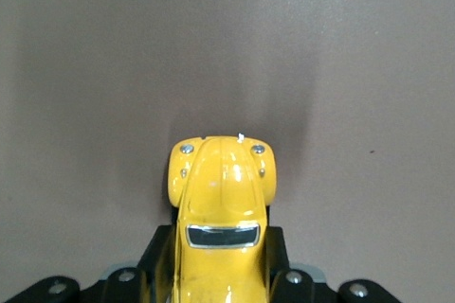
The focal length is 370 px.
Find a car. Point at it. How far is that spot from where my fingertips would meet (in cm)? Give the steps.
Where the fingertips would meet: at (221, 247), depth ≈ 16.4 cm
Car: at (222, 237), depth ≈ 13.7 cm
Forward = object depth − fingertip depth = 13.7 − 16.4 = -2.7 cm
Right of the fingertips ≈ 0.2 cm
Down from the fingertips ≈ -1.4 cm
Total distance = √(forward² + right² + down²) = √((-2.7)² + 0.2² + (-1.4)²) = 3.0 cm
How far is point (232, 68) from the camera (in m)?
0.170
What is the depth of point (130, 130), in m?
0.168
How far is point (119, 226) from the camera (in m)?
0.169
